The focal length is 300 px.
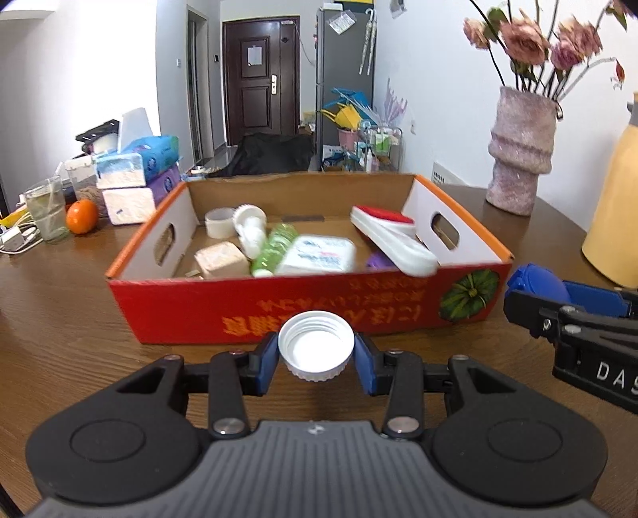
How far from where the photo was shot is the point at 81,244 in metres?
0.37

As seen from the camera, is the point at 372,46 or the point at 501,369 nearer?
the point at 501,369

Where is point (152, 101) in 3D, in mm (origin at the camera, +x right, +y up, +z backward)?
(-1473, 1471, -2053)

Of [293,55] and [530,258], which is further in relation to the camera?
[293,55]

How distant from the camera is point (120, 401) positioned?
59 millimetres

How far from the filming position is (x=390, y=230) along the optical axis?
26.1 cm

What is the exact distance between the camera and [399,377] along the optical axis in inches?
3.31

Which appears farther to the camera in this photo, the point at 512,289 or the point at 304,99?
the point at 304,99

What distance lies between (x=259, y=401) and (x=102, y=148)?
0.52m

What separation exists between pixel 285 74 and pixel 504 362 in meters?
4.74

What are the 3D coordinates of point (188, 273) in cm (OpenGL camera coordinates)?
(-14.3, -0.8, -30.9)

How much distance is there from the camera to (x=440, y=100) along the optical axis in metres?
1.27

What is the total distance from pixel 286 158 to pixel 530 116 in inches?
55.05

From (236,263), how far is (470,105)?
48.78 inches

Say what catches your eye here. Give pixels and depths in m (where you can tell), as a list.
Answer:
- glass (46, 209)
- green bottle (275, 247): 0.297 m
- wipes pack (317, 255): 0.259 m
- beige block (221, 259): 0.274 m
- tape roll (218, 222): 0.359 m
- orange (82, 216): 0.381 m

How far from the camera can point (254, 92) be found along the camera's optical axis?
3966mm

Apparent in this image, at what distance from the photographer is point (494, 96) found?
839mm

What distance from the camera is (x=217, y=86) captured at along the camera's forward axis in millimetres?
3652
